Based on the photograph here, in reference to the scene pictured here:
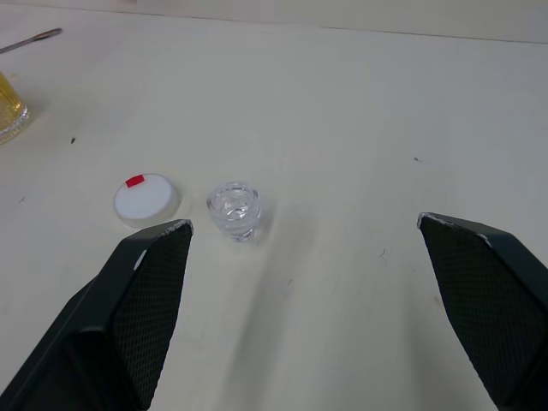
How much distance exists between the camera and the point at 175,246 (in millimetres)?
87

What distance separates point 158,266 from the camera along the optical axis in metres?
0.075

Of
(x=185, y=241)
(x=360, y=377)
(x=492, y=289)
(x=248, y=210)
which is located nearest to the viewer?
(x=492, y=289)

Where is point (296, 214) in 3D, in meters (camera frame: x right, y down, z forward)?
(0.014, 0.007, 0.205)

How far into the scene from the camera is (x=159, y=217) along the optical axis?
206mm

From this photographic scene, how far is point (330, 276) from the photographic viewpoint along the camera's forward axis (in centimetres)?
17.7

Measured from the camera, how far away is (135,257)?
0.068 meters

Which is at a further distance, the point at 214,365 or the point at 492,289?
the point at 214,365

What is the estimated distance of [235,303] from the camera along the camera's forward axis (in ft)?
0.562

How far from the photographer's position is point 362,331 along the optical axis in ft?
0.512

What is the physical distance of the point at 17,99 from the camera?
0.284 m

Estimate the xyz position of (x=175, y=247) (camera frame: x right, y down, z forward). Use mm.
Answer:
(-25, 11, 87)

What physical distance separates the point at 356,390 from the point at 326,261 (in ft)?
0.210

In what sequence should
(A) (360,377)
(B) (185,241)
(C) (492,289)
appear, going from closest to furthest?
(C) (492,289)
(B) (185,241)
(A) (360,377)

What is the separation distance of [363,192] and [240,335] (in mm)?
113

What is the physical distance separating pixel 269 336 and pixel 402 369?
0.196 ft

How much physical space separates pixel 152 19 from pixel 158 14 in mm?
14

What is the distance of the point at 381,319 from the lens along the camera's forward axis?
158 mm

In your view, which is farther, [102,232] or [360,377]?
[102,232]

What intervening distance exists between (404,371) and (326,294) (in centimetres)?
4.9

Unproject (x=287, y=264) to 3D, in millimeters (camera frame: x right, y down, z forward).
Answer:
(7, 34, 184)

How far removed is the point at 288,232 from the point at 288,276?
1.10 inches
